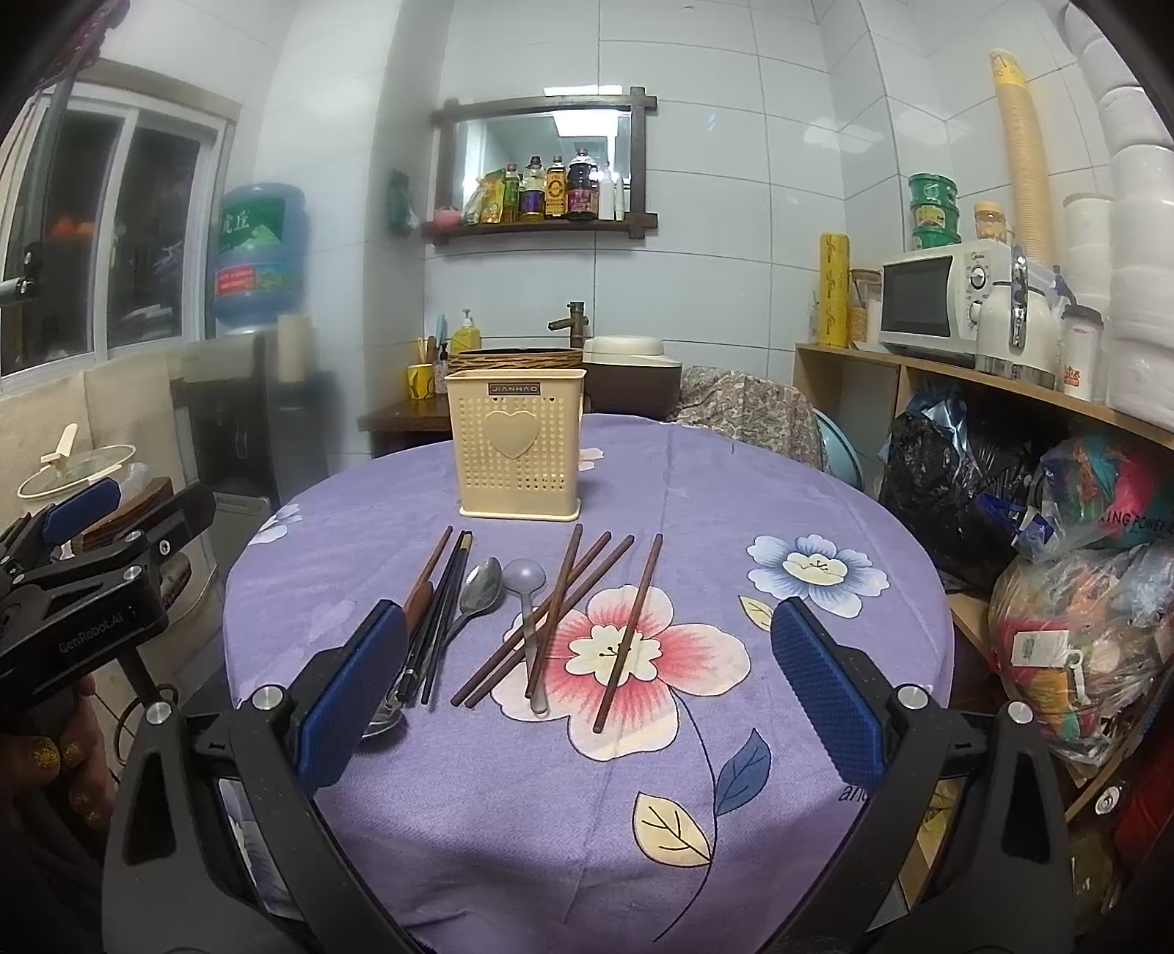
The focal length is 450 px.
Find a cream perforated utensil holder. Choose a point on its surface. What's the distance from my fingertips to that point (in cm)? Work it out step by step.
Where the fingertips would meet: pixel (591, 597), depth ≈ 12.9 cm
Cream perforated utensil holder: pixel (517, 453), depth ≈ 45.8 cm
Ahead = object depth - fingertip depth = 45.8 - 12.9 = 32.9 cm
Right of the fingertips ≈ -7.3 cm
Down from the fingertips ≈ -5.6 cm
Distance = √(ahead² + right² + down²) = √(32.9² + (-7.3)² + (-5.6)²) = 34.2 cm
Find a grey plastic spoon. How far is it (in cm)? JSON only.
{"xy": [524, 587], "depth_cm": 34.9}
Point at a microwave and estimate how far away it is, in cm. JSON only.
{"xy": [946, 301], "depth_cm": 67.9}
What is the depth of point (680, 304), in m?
1.37
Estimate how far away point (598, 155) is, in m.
1.23
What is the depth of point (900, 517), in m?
0.70
